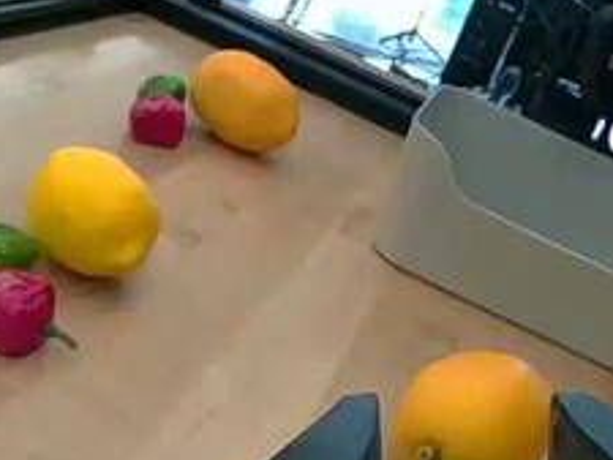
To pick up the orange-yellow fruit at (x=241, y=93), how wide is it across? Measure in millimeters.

71 mm

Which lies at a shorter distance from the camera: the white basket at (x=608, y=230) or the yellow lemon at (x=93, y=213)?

the yellow lemon

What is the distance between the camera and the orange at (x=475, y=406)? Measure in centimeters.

32.5 cm

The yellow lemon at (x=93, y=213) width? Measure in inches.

2.1 in

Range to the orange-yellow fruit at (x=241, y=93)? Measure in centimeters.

53.8 cm

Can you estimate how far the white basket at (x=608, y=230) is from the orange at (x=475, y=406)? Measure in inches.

12.3 in

